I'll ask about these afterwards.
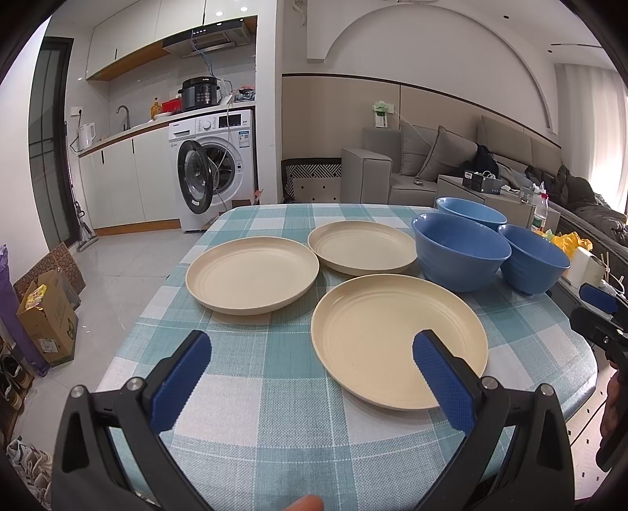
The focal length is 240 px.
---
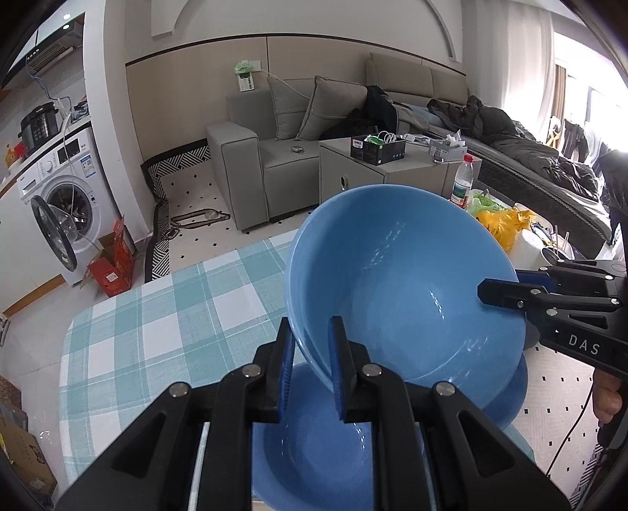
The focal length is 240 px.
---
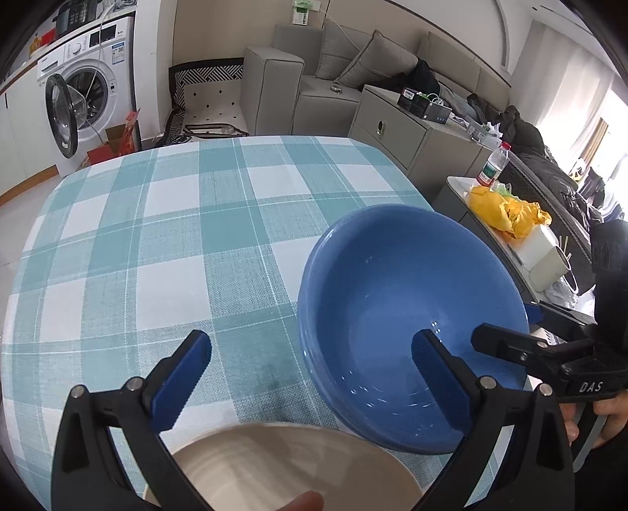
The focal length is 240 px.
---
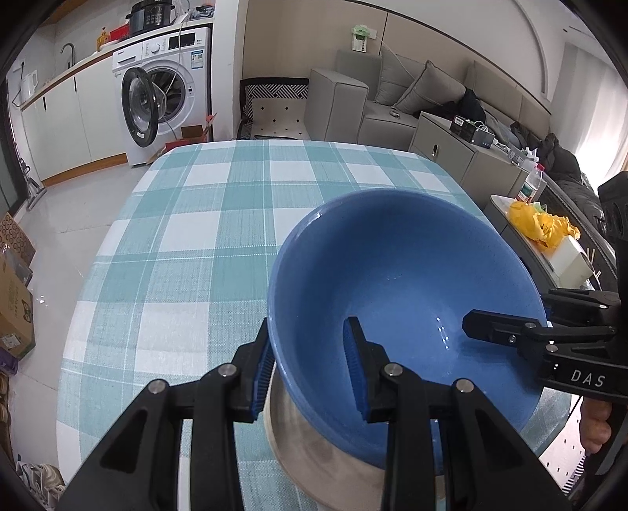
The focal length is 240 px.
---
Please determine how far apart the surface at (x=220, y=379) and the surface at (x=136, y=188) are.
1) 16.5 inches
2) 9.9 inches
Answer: 1
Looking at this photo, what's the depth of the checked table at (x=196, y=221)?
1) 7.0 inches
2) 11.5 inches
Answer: 2
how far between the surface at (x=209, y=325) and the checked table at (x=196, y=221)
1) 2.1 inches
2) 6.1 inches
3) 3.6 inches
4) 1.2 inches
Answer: 2
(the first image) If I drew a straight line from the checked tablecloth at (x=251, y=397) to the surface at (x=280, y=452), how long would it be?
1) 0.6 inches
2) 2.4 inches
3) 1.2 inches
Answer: 2
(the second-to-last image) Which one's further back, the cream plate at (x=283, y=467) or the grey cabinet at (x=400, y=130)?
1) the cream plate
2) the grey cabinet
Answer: 2
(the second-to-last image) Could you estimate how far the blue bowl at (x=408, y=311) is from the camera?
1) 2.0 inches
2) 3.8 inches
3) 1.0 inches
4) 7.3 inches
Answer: 4
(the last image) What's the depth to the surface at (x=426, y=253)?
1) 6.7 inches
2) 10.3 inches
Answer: 1
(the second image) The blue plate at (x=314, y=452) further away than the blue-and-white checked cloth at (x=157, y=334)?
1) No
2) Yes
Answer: 1
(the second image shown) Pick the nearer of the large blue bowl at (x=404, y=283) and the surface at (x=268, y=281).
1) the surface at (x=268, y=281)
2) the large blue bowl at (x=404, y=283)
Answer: 2
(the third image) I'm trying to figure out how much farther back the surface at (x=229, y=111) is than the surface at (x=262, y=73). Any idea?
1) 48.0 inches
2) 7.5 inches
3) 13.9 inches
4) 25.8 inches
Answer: 4
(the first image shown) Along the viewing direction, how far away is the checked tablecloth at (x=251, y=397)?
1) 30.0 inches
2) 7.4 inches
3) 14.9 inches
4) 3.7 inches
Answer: 2
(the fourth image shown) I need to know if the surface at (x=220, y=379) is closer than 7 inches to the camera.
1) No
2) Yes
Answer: 2
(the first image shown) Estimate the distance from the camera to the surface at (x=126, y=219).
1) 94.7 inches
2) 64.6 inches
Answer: 2
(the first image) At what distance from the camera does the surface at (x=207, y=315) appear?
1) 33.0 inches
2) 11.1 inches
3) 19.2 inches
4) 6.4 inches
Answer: 2
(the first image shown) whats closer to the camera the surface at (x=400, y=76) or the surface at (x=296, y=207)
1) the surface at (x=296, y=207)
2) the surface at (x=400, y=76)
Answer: 1
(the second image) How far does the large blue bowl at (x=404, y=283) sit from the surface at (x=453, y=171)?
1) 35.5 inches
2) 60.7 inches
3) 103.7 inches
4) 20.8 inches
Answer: 1
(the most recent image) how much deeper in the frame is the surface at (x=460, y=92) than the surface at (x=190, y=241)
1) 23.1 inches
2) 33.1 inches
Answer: 2
